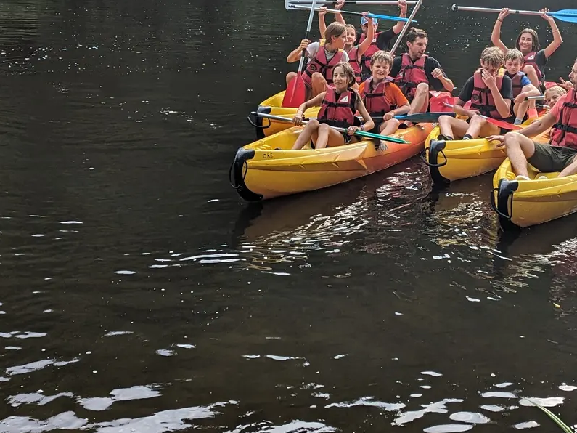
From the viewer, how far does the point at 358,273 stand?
609 cm

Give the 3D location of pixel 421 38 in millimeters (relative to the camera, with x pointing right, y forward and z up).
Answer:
(1521, 9970, 2026)

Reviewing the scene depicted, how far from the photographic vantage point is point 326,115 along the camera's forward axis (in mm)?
8367

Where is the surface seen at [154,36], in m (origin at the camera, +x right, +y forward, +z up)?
(-2.27, 15.19, 3.07)

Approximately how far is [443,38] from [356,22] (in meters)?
4.34

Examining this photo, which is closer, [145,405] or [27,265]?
[145,405]

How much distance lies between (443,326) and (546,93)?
4773 mm

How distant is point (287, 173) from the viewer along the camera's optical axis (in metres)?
7.53

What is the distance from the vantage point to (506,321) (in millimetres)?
5412

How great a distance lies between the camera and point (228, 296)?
5.64 metres

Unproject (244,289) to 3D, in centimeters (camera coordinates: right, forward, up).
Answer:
(-26, 575, -45)

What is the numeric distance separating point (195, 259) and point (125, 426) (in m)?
2.06

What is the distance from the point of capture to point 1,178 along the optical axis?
772 centimetres

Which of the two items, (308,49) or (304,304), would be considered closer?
(304,304)

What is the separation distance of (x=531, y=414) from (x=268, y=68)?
941 centimetres

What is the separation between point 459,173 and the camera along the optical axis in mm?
8382

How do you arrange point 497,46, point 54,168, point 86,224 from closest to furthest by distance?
point 86,224 → point 54,168 → point 497,46

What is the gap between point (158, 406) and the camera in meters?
4.43

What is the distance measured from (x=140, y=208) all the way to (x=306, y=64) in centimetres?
326

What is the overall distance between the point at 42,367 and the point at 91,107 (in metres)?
5.96

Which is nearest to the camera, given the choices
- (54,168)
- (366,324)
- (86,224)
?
(366,324)

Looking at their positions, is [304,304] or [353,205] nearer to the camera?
[304,304]

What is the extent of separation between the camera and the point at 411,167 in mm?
9031
